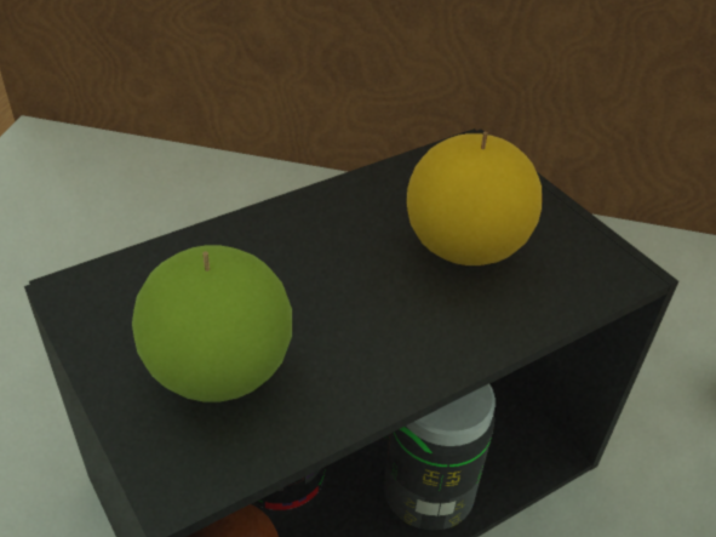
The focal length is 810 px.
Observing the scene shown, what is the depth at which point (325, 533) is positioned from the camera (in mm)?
573

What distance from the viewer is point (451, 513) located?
0.56 meters

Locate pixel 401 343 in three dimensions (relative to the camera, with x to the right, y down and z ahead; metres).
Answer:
(0.024, 0.042, 0.453)

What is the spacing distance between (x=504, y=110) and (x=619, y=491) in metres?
0.39

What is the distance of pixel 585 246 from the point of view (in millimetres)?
521

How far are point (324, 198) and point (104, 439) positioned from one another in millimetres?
225

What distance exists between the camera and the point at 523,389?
0.67 m

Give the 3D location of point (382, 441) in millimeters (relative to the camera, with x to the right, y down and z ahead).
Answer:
(19, 135, 628)

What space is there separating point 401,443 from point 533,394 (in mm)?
179

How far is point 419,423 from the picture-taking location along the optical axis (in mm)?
505

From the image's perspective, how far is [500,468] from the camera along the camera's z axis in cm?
62.0

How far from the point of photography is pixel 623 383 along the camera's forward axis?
0.56 metres

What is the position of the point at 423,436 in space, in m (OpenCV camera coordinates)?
(0.041, 0.106, 0.509)

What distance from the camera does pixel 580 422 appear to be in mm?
621

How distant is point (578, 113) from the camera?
80.0cm

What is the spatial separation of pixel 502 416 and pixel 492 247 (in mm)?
237
